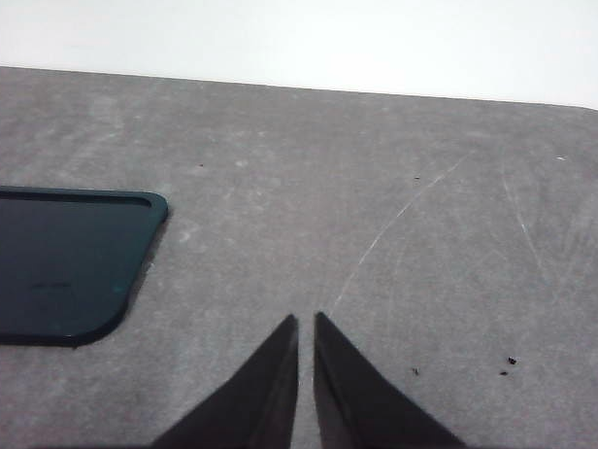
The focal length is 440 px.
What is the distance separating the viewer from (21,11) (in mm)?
626

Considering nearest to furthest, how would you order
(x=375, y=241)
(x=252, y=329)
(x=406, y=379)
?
(x=406, y=379)
(x=252, y=329)
(x=375, y=241)

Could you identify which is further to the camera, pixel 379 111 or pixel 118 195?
pixel 379 111

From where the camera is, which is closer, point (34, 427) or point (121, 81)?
point (34, 427)

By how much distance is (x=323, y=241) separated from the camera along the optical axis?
356 mm

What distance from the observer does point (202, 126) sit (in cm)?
53.5

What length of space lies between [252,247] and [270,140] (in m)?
0.210

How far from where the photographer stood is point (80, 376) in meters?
0.237

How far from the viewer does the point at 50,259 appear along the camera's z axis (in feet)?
1.004

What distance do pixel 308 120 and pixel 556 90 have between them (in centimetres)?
42.1

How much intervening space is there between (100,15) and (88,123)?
0.718 feet

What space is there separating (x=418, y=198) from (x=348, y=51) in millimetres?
334

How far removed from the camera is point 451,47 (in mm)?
657

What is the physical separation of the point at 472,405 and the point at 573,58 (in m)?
0.643

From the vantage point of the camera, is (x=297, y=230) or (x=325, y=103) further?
(x=325, y=103)

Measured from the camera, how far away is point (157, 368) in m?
0.244

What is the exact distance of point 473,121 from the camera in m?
0.624

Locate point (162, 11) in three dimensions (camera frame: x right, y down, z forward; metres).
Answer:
(-0.194, -0.304, 0.627)

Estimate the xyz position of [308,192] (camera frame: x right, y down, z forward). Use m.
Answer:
(0.009, -0.030, 0.419)

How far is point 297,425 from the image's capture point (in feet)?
0.729

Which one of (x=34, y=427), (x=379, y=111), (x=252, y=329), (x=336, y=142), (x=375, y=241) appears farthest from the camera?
(x=379, y=111)

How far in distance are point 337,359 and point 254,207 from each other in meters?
0.303

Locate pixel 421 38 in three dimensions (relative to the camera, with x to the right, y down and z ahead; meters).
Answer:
(0.182, -0.276, 0.650)
